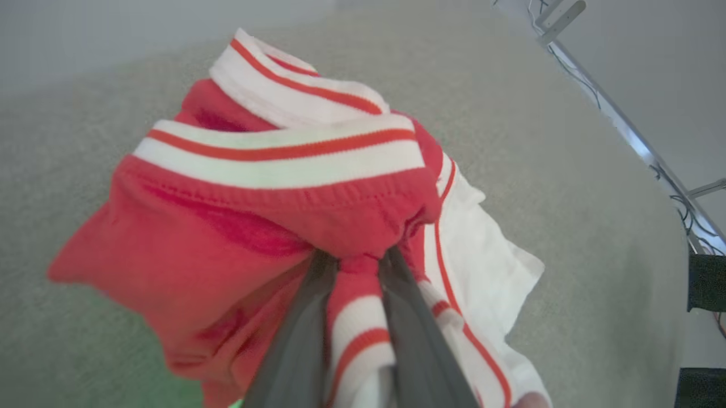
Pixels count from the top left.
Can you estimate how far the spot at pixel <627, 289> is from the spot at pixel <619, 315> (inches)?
1.6
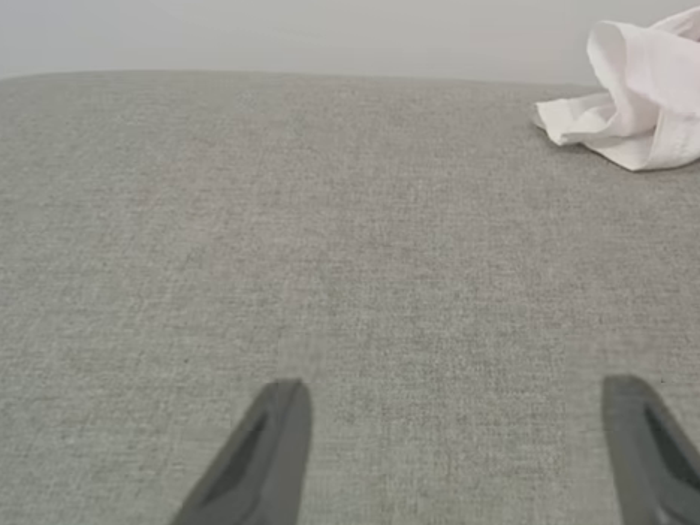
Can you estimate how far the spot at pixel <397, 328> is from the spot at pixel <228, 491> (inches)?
5.6
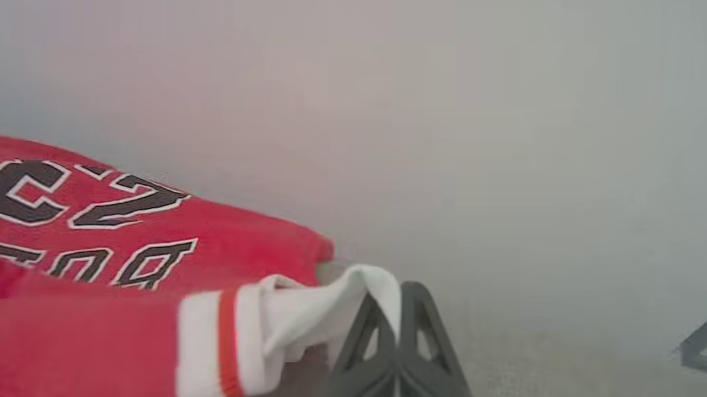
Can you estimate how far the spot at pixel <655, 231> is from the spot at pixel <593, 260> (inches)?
2.2
